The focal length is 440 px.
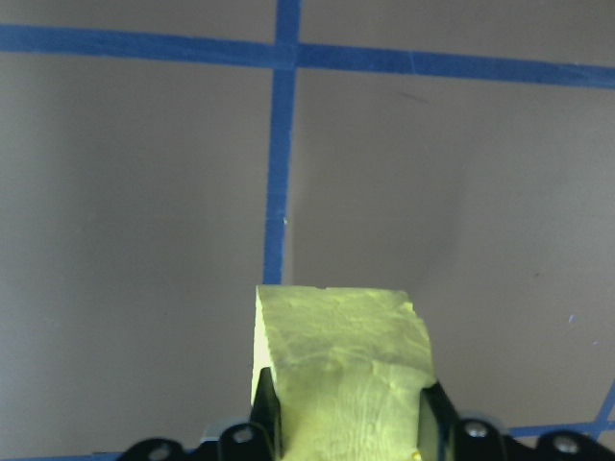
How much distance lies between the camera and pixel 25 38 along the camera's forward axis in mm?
174

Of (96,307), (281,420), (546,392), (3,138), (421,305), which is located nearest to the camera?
(281,420)

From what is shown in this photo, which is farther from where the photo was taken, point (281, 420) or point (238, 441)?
point (281, 420)

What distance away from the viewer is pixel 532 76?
0.680 ft

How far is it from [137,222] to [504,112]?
0.183 m

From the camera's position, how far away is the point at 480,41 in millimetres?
197

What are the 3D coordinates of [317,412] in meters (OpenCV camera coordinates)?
(0.001, 0.055, 0.132)

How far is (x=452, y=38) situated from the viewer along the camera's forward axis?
0.641ft

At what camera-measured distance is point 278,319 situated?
0.157 metres

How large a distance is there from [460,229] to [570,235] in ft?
0.217

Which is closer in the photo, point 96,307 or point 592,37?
point 592,37

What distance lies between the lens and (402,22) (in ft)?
0.622

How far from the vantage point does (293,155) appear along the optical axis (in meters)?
0.209

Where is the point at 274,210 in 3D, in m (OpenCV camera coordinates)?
(-0.019, -0.008, 0.219)

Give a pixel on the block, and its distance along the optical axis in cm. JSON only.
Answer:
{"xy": [339, 370], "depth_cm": 13.3}

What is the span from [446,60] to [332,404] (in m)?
0.154

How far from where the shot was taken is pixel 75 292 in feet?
0.735

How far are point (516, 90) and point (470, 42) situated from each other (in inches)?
1.32
